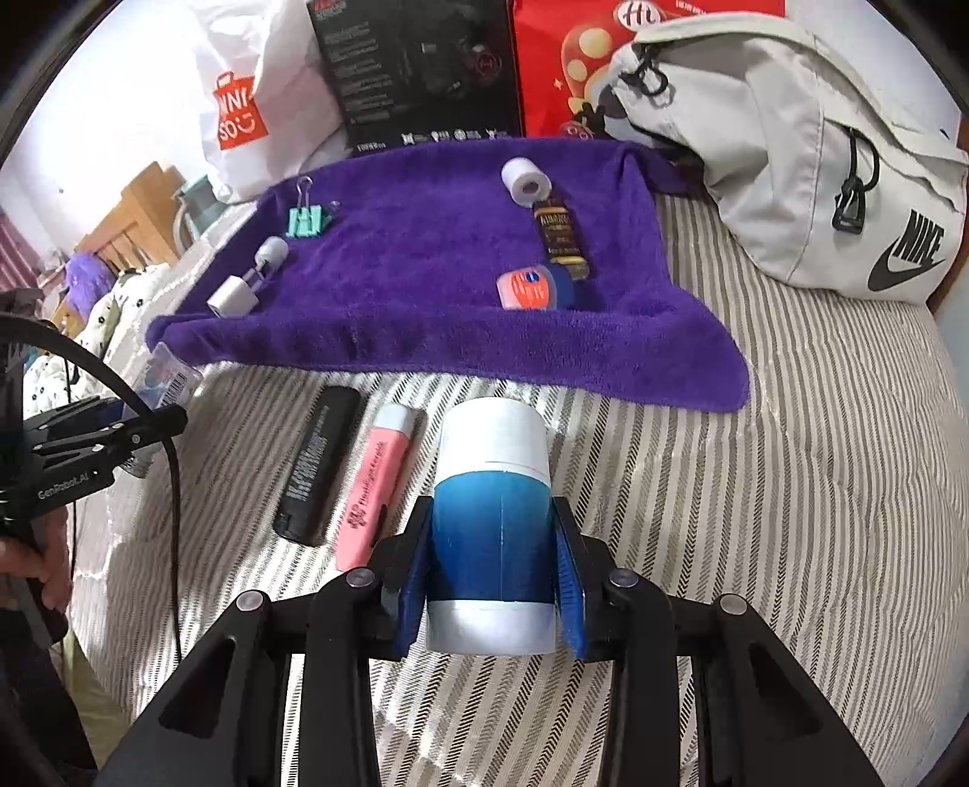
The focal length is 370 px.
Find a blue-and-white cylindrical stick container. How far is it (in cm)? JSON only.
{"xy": [494, 515], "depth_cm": 9.6}
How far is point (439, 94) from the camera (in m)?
0.268
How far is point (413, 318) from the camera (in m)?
0.152
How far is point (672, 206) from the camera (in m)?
0.235
